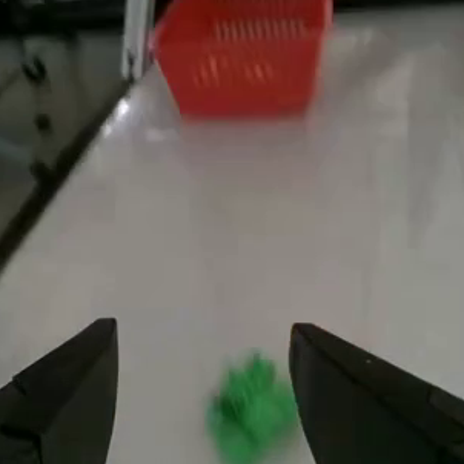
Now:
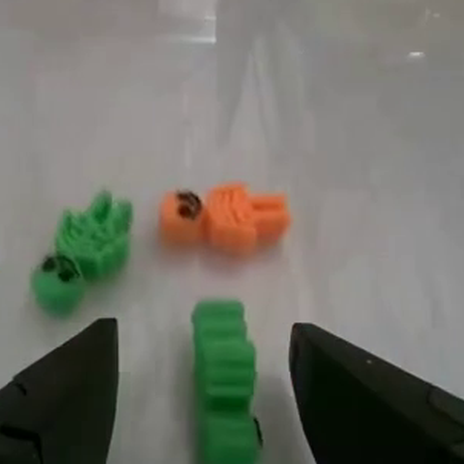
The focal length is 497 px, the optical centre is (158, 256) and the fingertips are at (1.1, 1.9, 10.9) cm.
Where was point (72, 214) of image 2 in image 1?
[234, 371]
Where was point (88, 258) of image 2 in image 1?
[241, 404]
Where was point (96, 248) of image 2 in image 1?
[247, 396]
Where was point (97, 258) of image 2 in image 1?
[247, 404]
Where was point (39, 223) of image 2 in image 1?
[209, 365]
